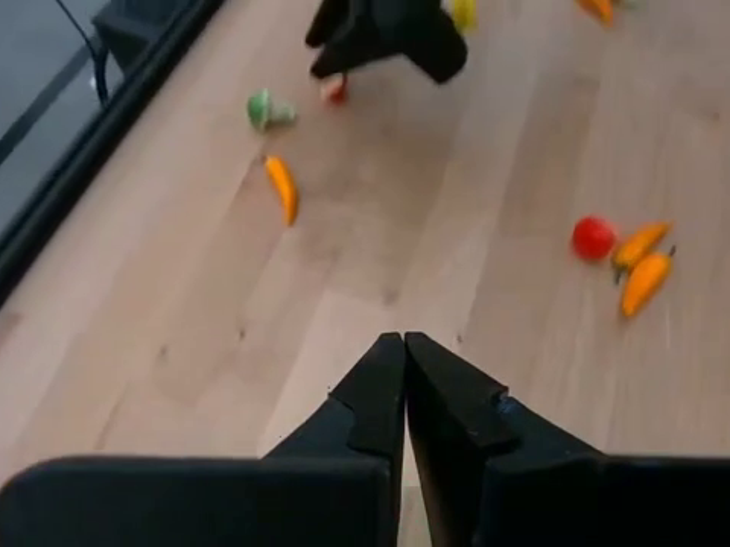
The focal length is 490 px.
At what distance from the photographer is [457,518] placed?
0.230 ft

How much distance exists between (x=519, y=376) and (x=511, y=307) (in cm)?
4.5

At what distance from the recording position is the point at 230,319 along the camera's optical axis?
0.322 metres

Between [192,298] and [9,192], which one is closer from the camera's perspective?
[192,298]

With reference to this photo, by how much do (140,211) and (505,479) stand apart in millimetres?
367

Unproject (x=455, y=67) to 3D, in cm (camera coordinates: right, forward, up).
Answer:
(5.5, 29.9, 12.4)

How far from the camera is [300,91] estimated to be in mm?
413

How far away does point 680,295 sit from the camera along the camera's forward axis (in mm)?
318

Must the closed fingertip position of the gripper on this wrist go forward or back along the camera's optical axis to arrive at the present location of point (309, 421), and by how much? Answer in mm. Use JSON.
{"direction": "back", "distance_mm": 42}

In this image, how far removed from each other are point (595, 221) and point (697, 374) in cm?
11.0

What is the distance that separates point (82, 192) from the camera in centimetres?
37.3

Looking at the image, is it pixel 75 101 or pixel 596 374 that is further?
pixel 75 101

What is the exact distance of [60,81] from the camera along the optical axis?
5.359 feet

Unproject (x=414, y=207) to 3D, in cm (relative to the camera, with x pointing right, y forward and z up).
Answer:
(3.5, 35.7, 4.7)

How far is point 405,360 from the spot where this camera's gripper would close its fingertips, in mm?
19

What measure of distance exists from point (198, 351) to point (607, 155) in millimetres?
325

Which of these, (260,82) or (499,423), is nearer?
(499,423)

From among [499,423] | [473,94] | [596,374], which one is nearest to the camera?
[499,423]

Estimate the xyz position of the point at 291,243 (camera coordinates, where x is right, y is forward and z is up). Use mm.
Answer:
(-52, 346, 21)

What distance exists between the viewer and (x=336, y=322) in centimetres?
31.8

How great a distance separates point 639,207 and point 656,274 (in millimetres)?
60

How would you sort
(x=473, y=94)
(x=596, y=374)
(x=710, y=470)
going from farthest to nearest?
(x=473, y=94) → (x=596, y=374) → (x=710, y=470)

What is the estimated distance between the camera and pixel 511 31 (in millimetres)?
437

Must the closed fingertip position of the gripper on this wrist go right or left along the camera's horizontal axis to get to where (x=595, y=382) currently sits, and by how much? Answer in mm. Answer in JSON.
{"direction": "right", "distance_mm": 129}

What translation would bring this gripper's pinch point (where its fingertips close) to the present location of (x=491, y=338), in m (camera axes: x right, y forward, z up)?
(0.071, 0.200, -0.020)

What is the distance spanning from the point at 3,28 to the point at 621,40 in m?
2.162

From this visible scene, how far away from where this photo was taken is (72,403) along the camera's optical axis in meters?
0.300
